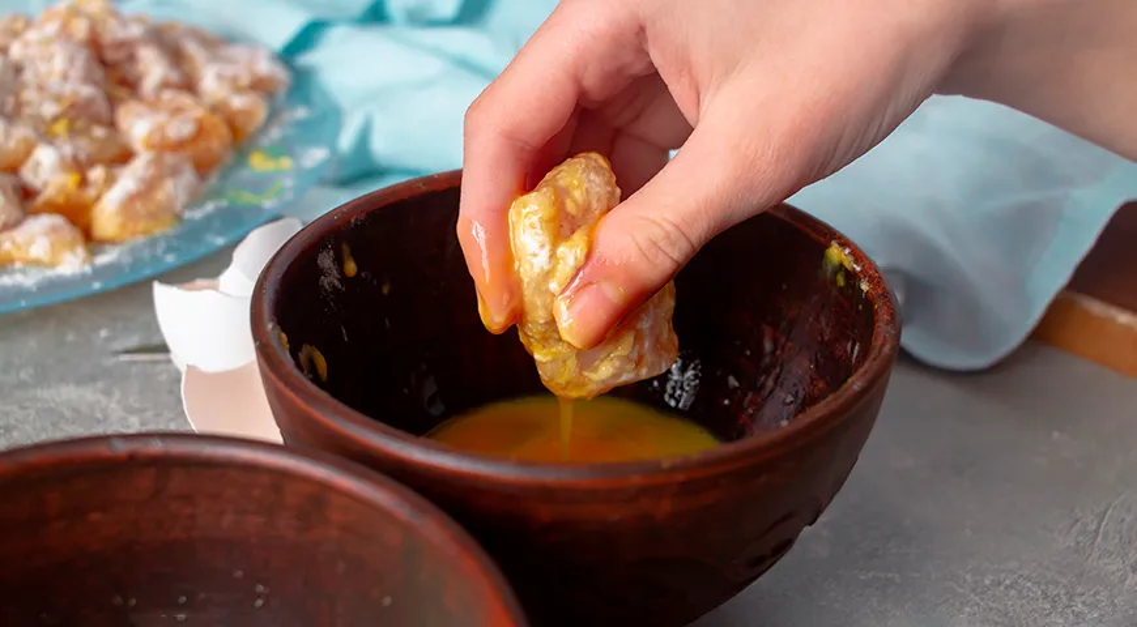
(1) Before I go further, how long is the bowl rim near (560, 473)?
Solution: 143 mm.
